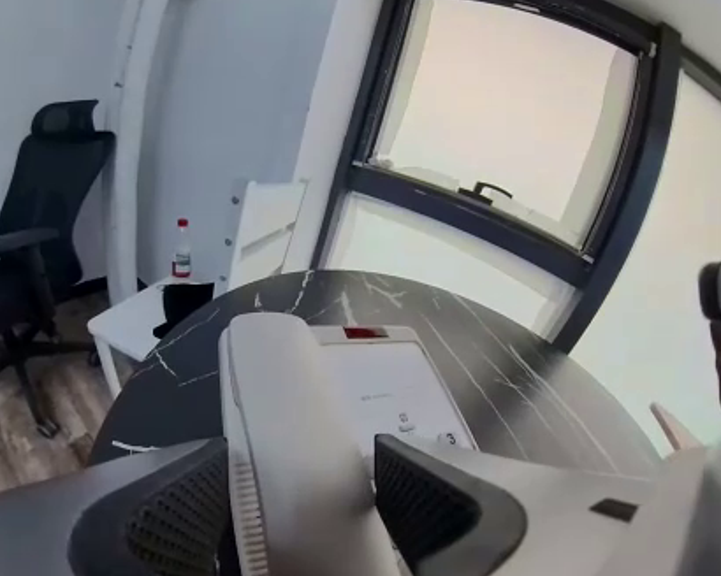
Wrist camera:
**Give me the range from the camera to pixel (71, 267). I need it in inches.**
Roughly 23.8 in from the viewpoint.

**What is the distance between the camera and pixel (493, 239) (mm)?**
About 861 mm.

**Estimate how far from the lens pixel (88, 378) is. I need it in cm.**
That's 67.2 cm.

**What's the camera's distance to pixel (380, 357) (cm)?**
Maybe 18.8 cm.

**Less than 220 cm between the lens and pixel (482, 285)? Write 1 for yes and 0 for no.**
1

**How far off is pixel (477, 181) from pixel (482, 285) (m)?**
About 0.359 m, straight-line.

